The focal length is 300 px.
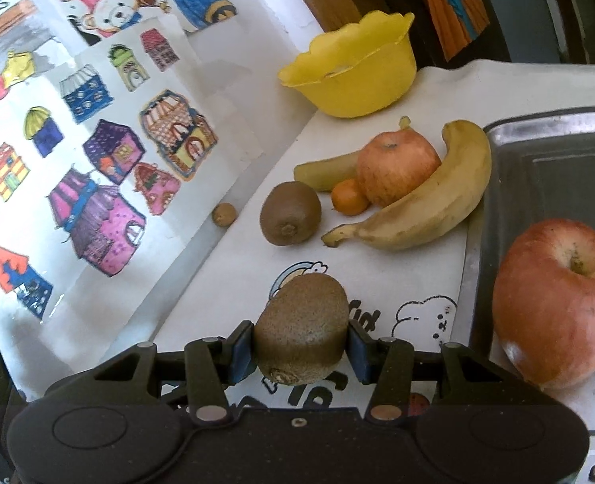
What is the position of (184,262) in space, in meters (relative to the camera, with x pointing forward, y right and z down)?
(0.323, -0.129, 0.022)

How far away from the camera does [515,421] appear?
0.137 ft

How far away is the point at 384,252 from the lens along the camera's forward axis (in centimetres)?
20.9

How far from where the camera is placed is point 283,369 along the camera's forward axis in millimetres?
118

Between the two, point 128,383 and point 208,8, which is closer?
point 128,383

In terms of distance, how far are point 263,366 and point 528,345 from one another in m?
0.111

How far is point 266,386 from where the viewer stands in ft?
0.598

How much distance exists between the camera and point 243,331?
12.2 cm

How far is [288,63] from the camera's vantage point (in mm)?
463

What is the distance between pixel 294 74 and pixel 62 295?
434mm

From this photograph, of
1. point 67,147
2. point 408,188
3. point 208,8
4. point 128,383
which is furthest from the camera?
point 208,8

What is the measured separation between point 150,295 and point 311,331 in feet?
0.790

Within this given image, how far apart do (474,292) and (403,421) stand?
0.115 m

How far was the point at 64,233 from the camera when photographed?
223mm

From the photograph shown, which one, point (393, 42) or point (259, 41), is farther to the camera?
point (259, 41)

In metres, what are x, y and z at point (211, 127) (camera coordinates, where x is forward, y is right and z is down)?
(0.350, -0.109, -0.147)

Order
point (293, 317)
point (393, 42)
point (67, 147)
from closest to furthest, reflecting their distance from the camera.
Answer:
point (293, 317)
point (67, 147)
point (393, 42)

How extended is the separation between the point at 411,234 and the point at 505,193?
9.0 centimetres

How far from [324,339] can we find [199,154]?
29.1 cm

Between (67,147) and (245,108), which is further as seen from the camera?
(245,108)

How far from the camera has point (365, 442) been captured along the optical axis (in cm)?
4.6

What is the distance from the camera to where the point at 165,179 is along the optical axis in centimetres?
30.0

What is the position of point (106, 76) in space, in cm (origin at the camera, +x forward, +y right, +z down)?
(24.2, -21.2, -18.7)
